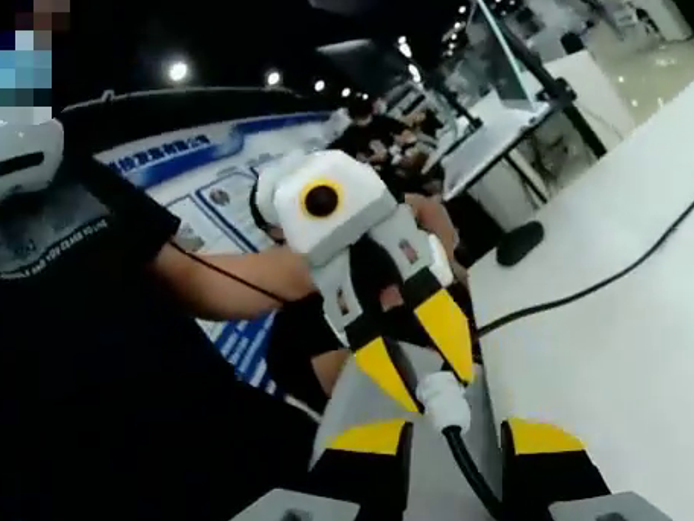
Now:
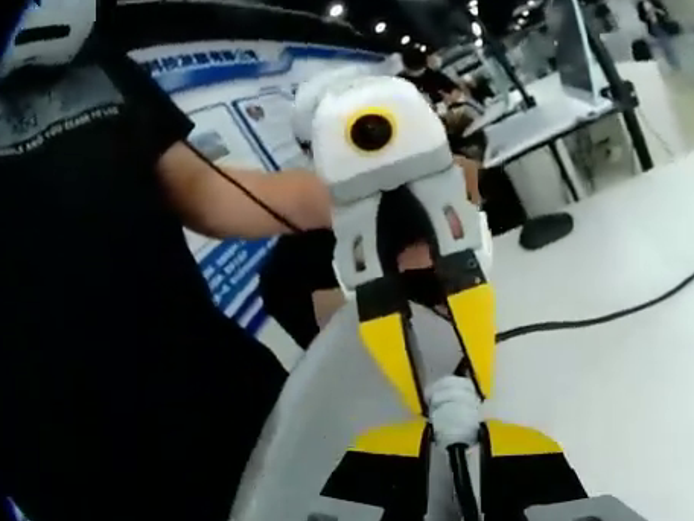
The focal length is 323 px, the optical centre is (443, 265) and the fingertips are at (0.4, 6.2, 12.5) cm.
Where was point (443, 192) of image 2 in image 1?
[396, 230]
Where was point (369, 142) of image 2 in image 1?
[322, 209]
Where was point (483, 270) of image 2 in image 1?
[438, 278]
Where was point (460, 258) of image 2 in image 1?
[419, 276]
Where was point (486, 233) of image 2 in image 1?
[438, 252]
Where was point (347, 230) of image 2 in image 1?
[330, 287]
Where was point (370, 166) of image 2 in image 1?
[331, 229]
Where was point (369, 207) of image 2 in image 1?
[341, 261]
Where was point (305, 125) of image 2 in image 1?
[268, 208]
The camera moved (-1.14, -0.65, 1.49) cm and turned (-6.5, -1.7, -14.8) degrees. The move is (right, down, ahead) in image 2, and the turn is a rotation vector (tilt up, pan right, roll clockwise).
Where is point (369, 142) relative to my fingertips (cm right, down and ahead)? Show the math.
In image 1: (322, 209)
Lens distortion: too large to triangulate
Estimated depth ≈ 15.7 cm
Right of the camera ≈ -3.9 cm
Down from the camera ≈ -6.4 cm
From the fingertips = (right, down, depth) - fingertips = (-3.9, -6.4, 15.7) - (0.4, 6.2, 12.5) = (-4.3, -12.6, 3.2) cm
Between the fingers? no
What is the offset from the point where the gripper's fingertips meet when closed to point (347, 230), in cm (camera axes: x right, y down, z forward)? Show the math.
In image 1: (330, 287)
Lens distortion: small
With the camera's turn undone = (330, 287) rotated by (6.5, 1.7, 14.8) degrees = (343, 222)
Shift in y = 222 - 230 = -8 px, too small to triangulate
Estimated depth ≈ 17.7 cm
Right of the camera ≈ -5.4 cm
Down from the camera ≈ -2.0 cm
From the fingertips = (right, down, depth) - fingertips = (-5.4, -2.0, 17.7) - (0.4, 6.2, 12.5) = (-5.8, -8.2, 5.2) cm
Between the fingers? no
